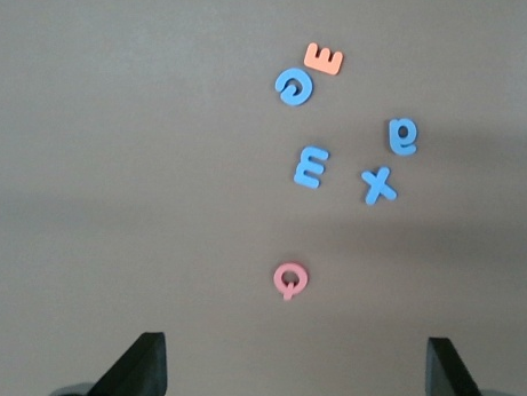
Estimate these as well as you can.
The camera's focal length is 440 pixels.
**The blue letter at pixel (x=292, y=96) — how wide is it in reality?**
The real width of the blue letter at pixel (x=292, y=96) is roughly 1.3 inches.

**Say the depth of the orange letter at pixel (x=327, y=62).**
From the lens, the orange letter at pixel (x=327, y=62) is about 15.5 inches away.

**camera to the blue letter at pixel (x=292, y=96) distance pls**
Along the camera's viewing axis, the blue letter at pixel (x=292, y=96) is 15.7 inches out.

